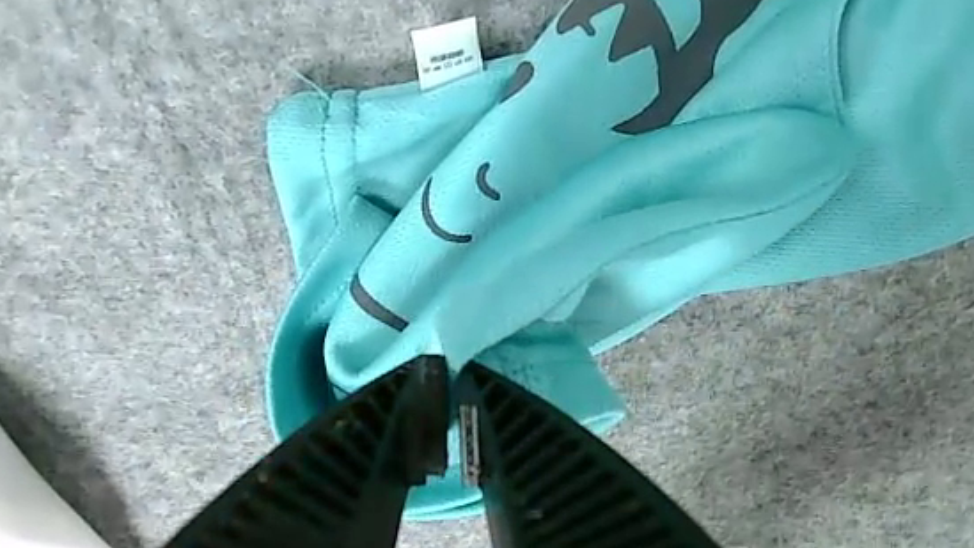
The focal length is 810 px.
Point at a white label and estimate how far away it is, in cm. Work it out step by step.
Position in the image: (446, 52)
Edges: (415, 61), (479, 46)
Apparent size = sqrt((479 - 415)**2 + (61 - 46)**2) = 66 px
Physical size ~ 1.5 cm
Depth = focal length * physical size / apparent size = 810 * 1.5 / 66 = 18.4 cm
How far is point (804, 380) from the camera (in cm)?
22.4
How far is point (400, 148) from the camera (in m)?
0.187
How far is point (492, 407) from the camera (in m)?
0.121
